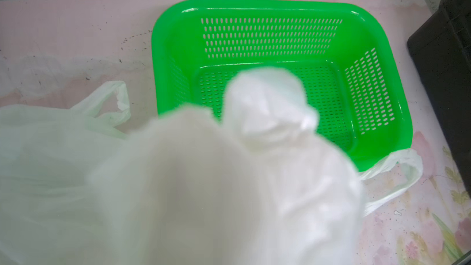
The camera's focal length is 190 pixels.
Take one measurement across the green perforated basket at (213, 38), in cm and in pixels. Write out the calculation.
Actual span ≈ 39.3 cm
Edge pixels: (153, 31), (406, 101)
Span in pixels = √((406 − 153)² + (101 − 31)²) = 263 px
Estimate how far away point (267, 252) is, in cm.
12.3
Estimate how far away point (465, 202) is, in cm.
43.0
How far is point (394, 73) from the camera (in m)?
0.327
